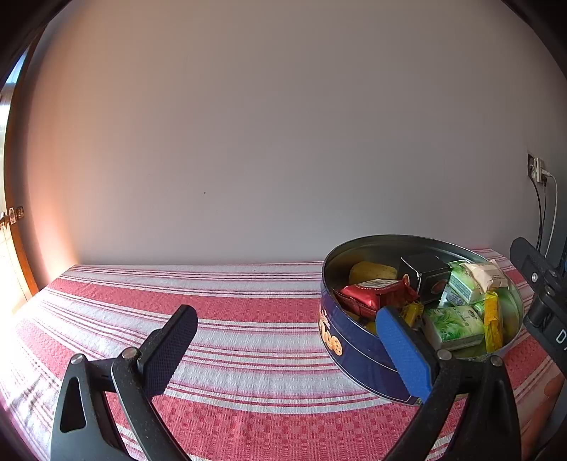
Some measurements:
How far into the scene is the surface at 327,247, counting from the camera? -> Somewhere near 40.5 centimeters.
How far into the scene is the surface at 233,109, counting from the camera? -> Somewhere near 31.4 centimeters.
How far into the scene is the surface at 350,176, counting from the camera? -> Somewhere near 35.6 centimeters.
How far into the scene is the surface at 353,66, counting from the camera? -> Somewhere near 27.7 centimeters.
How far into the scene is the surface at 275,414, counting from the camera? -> Somewhere near 14.0 centimeters.
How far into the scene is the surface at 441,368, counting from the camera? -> Somewhere near 5.3 centimeters.
